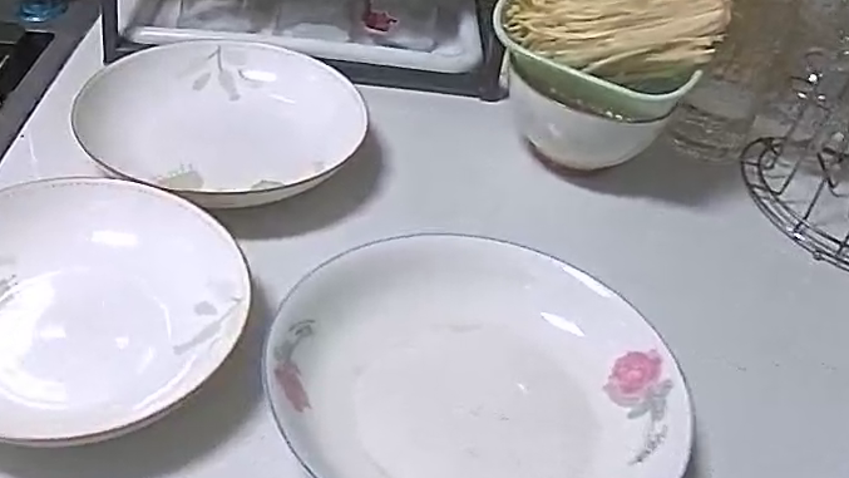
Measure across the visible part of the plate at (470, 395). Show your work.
True size ≈ 19.9 cm
Edges: (267, 339), (688, 459)
Size in the image = √((688 - 267)² + (459 - 339)²) = 438 px
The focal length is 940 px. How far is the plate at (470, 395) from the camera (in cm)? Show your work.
Depth = focal length × true size / size in the image = 940 × 19.9 / 438 = 42.7 cm
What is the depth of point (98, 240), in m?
0.48
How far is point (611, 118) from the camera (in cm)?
55.2
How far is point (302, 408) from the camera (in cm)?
41.9
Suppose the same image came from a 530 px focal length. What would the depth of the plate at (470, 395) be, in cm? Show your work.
Depth = focal length × true size / size in the image = 530 × 19.9 / 438 = 24.1 cm
